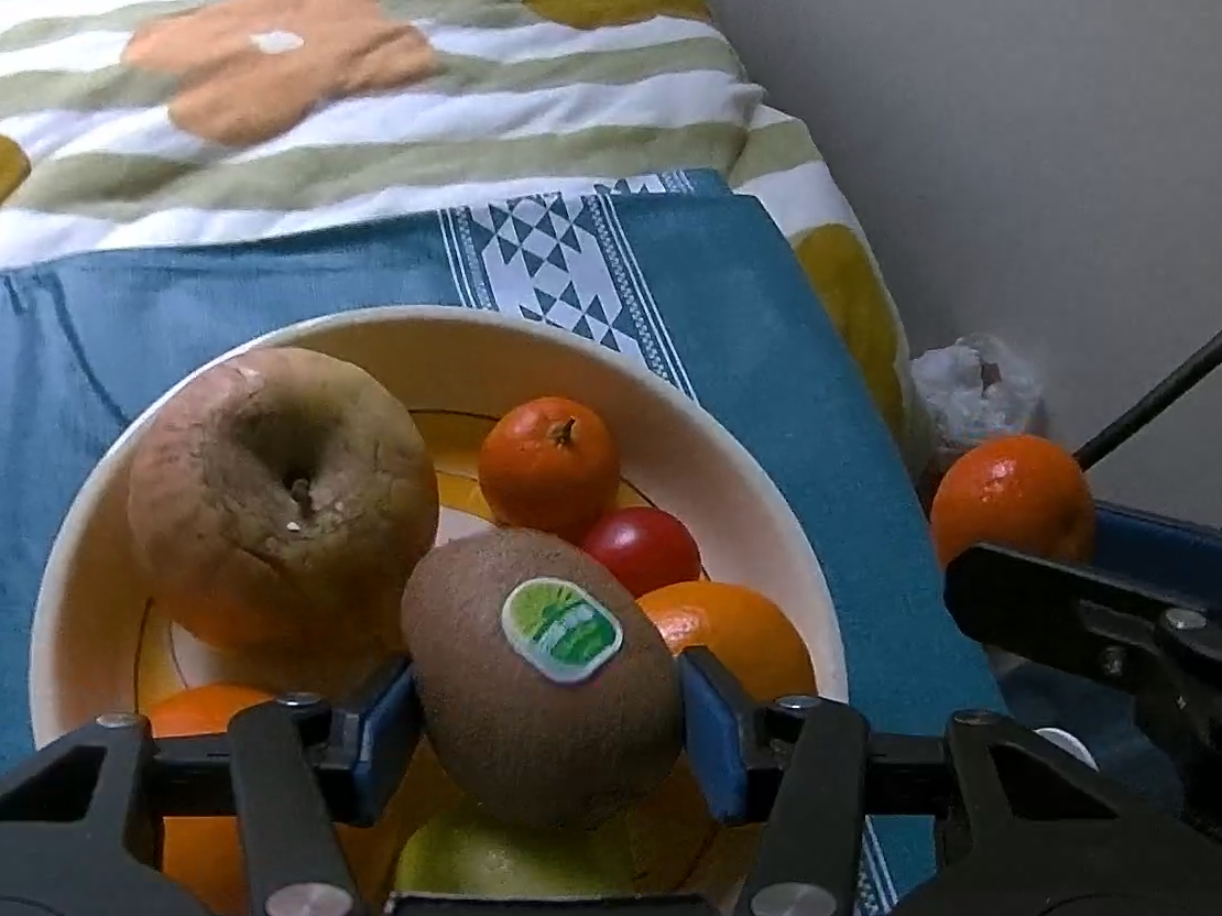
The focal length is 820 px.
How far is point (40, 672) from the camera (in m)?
0.158
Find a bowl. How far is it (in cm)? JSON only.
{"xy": [771, 513], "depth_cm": 22.6}
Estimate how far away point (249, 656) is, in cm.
17.3
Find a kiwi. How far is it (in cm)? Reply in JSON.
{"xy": [539, 689], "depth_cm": 12.8}
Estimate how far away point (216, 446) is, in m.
0.160
